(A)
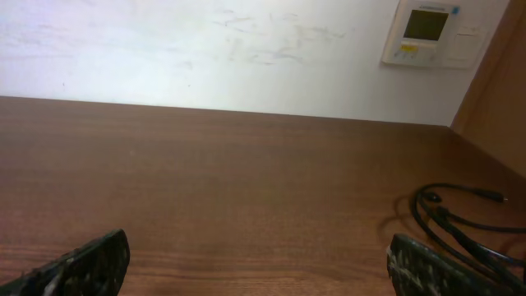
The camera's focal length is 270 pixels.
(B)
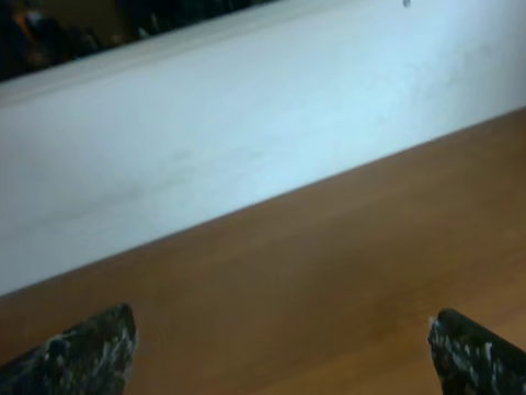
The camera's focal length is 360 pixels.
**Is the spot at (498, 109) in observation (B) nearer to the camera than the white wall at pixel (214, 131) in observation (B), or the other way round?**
the white wall at pixel (214, 131) in observation (B)

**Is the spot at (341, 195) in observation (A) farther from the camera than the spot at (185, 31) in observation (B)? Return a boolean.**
false

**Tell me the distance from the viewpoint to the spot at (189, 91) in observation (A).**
59.3cm

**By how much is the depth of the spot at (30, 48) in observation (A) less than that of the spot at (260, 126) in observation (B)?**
22.5cm

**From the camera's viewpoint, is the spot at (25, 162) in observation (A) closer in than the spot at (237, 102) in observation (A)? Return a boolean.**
true

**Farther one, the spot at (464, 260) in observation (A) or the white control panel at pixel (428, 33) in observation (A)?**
the white control panel at pixel (428, 33) in observation (A)

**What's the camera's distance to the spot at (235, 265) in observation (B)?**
68.7cm

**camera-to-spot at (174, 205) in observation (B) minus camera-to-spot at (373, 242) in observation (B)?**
15.5cm

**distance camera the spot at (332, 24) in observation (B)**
67.3cm

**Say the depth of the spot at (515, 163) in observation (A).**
52.5cm

